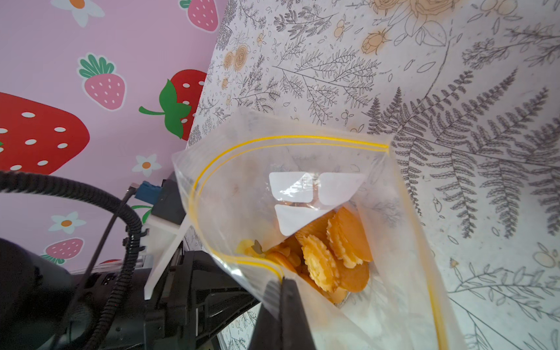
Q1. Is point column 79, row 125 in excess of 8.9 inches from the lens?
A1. yes

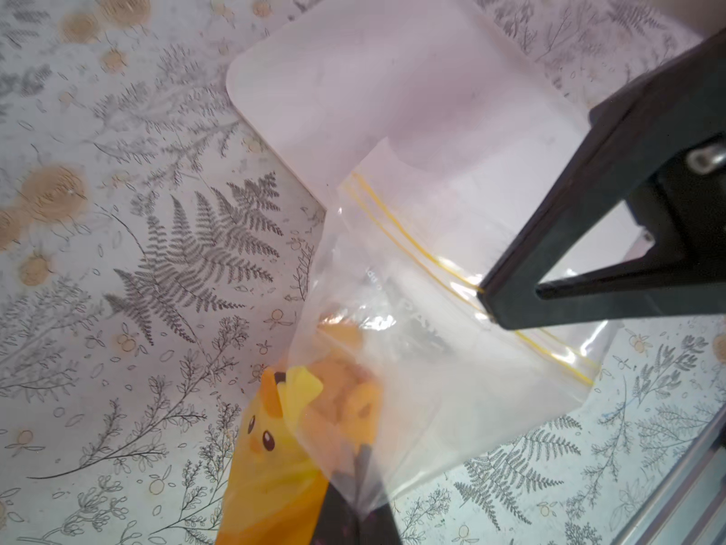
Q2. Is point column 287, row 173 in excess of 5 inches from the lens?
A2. yes

